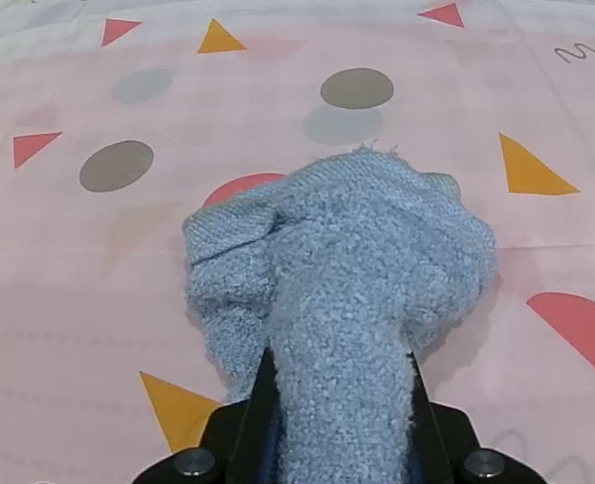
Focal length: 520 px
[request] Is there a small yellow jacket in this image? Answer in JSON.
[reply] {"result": false}
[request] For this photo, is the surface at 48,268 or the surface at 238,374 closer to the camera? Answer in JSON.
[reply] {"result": "surface at 238,374"}
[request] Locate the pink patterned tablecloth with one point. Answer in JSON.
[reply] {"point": [594, 170]}
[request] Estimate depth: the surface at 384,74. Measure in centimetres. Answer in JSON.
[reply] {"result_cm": 21.5}
